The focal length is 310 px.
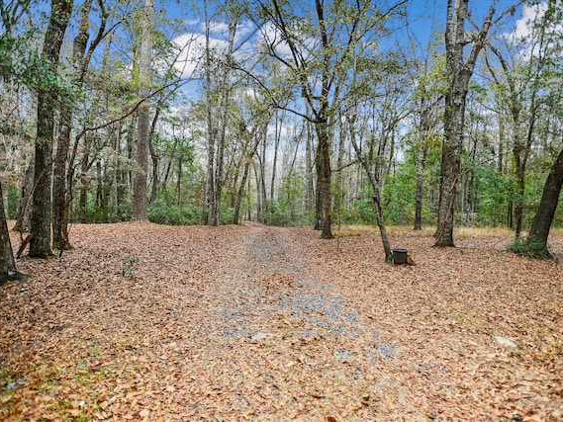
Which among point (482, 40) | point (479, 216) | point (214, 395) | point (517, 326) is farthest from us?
point (479, 216)

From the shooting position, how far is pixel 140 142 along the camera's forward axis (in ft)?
45.4

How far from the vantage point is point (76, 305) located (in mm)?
4679

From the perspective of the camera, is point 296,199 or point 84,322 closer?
point 84,322

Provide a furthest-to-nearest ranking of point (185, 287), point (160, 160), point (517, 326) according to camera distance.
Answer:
1. point (160, 160)
2. point (185, 287)
3. point (517, 326)

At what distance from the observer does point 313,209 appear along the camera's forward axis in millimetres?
24655

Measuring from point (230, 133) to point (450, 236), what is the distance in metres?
15.7

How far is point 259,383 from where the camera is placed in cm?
305

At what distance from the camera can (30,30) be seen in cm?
436

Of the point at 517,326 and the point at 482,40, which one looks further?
the point at 482,40

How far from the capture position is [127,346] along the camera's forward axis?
146 inches

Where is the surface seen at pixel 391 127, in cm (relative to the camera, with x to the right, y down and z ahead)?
(299, -226, 844)

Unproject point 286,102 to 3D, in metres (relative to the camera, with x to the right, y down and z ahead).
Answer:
(0.16, -3.33, 9.58)

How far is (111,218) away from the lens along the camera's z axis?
1794cm

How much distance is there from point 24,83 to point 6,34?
829 millimetres

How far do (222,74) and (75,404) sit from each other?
11822mm

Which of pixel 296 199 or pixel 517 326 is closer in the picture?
pixel 517 326

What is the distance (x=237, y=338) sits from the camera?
3.93 m

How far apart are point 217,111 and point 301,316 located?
1328 cm

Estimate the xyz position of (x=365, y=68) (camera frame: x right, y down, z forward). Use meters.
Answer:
(2.22, -3.76, 8.20)

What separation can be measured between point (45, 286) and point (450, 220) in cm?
994

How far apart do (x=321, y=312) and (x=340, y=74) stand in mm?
6333

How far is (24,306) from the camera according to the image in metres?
4.40
